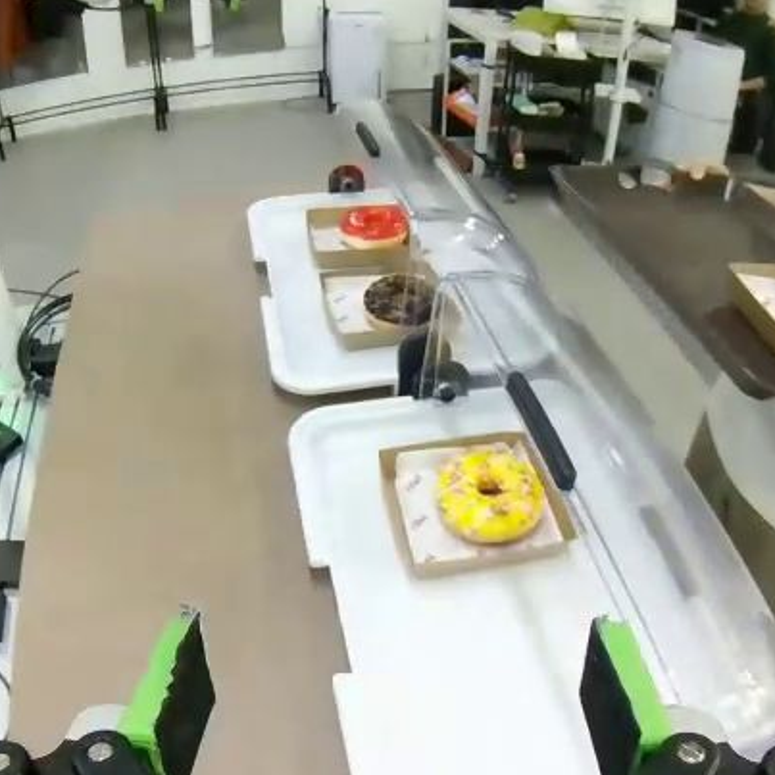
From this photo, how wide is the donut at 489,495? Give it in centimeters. roughly 9.3 centimeters
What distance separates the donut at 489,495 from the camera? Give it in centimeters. roughly 59.3 centimeters
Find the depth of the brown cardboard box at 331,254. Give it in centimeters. roughly 88.0 centimeters
